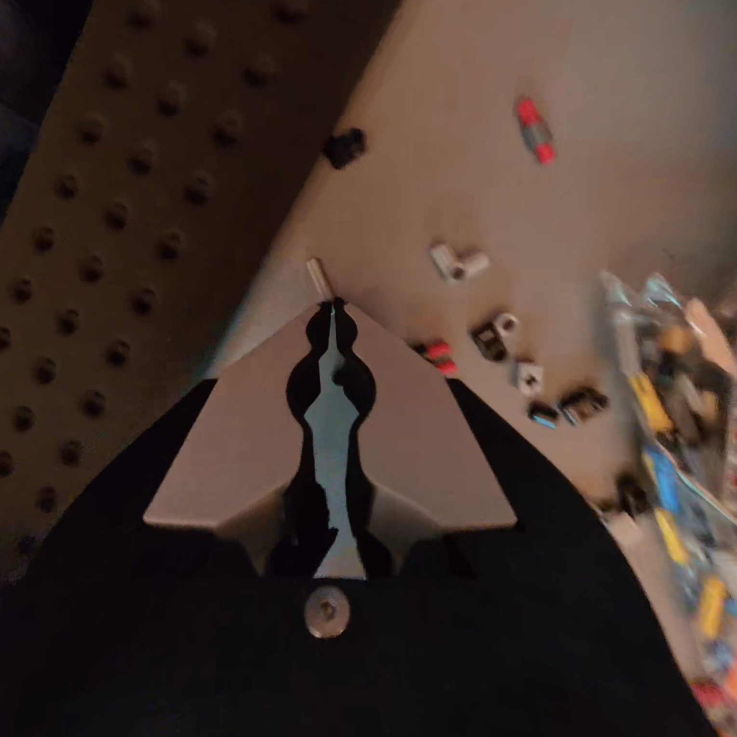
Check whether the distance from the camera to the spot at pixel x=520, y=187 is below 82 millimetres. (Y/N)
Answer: N.
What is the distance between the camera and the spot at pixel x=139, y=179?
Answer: 126 millimetres.
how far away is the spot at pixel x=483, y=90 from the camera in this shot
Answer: 144 millimetres.
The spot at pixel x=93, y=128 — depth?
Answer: 125 millimetres.
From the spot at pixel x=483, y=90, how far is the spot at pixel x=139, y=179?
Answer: 131 millimetres.
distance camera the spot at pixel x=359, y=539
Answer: 166 millimetres.
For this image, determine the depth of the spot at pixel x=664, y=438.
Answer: 144 millimetres.
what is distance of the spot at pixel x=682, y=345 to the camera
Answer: 142 millimetres.
